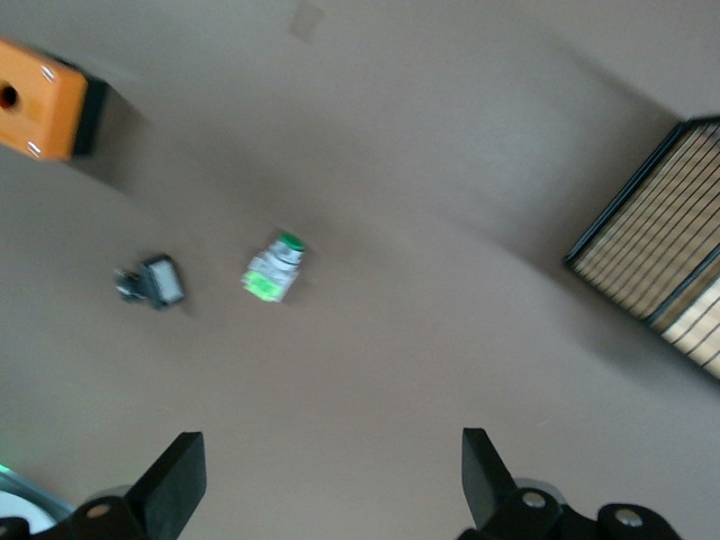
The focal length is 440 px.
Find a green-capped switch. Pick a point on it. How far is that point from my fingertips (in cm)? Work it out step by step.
Where the fingertips would meet: pixel (336, 439), depth ~ 16.4 cm
Green-capped switch: pixel (273, 268), depth ~ 41.6 cm
Forward = object depth - fingertip depth = 41.6 - 16.4 = 25.2 cm
Right of the fingertips ~ -7.5 cm
Down from the fingertips ~ -6.8 cm
Total distance = sqrt(forward**2 + right**2 + down**2) = sqrt(25.2**2 + (-7.5)**2 + (-6.8)**2) = 27.2 cm
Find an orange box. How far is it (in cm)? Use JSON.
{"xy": [36, 99], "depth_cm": 35.4}
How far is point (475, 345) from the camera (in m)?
0.45
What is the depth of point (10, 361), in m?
0.51
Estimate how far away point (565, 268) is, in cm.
41.4
